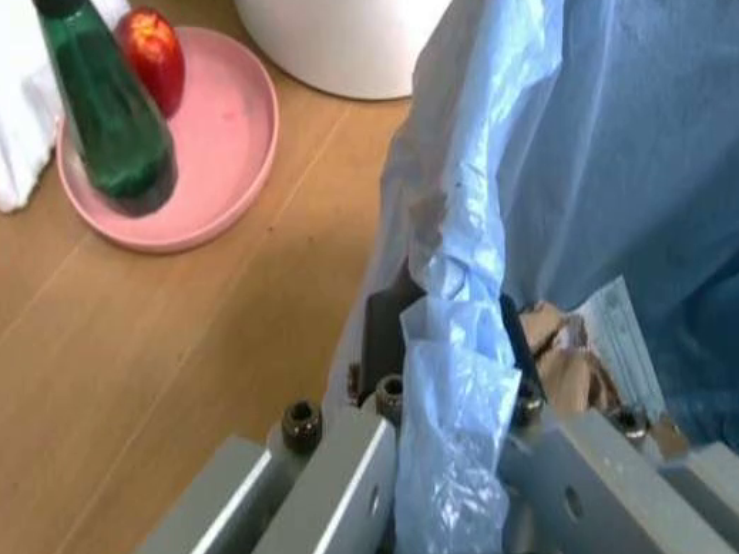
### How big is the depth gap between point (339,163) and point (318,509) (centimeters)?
That's about 42.6 cm.

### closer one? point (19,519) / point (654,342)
Pretty sure it's point (654,342).

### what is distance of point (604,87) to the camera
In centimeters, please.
Around 18.5 cm.

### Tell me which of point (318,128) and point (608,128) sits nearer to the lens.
Point (608,128) is closest.

